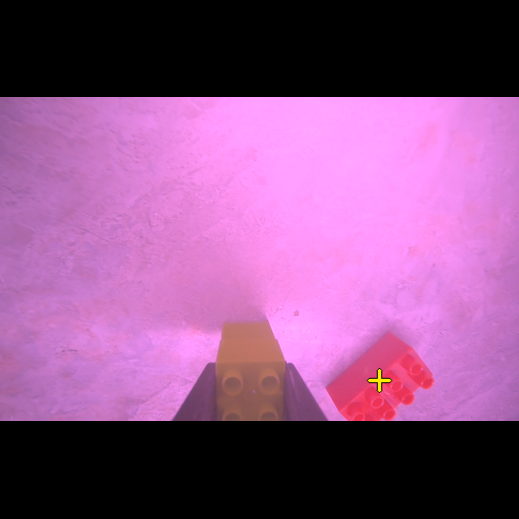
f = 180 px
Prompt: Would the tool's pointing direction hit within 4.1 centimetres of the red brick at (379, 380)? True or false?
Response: False

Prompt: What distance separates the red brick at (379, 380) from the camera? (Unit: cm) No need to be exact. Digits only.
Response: 12

